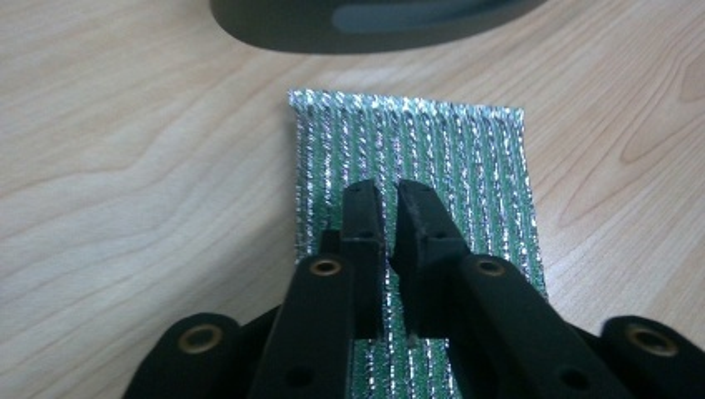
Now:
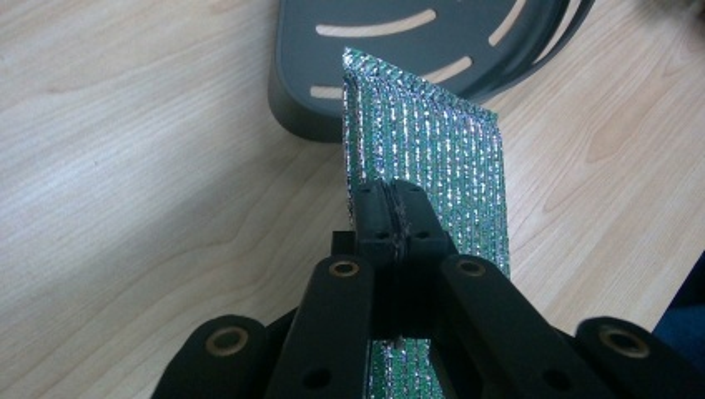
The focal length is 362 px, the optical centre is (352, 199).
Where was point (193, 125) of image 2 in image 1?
[102, 22]
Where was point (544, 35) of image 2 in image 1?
out of view
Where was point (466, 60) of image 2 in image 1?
out of view
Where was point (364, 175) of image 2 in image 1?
moved
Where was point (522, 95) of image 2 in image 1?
[571, 16]
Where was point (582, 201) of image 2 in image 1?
[685, 156]
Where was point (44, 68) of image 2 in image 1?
out of view
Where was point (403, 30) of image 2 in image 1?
out of view
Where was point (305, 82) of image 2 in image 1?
out of view
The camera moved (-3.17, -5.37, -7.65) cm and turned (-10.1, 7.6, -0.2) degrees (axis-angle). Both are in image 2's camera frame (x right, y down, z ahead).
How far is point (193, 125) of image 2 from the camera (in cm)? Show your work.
Match in image 1: (102, 22)
Lens distortion: small
Without the rotation = (102, 22) rotated by (10.1, -7.6, 0.2) degrees = (-14, -96)
Disparity in y = -96 - 125 = -221 px
Pixels from centre = -96 - 199 = -295 px
Depth = (focal length * move down - pixels from centre * move ahead) / disparity = (362 * (-5.37) - (-295) * (-7.65)) / (-221) = (-1943.94 - 2256.75) / (-221) = -4200.69 / (-221) = 19.0 cm
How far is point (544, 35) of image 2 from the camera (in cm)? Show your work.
Match in image 1: out of view, so can't triangulate
Estimated depth ~ 26.5 cm
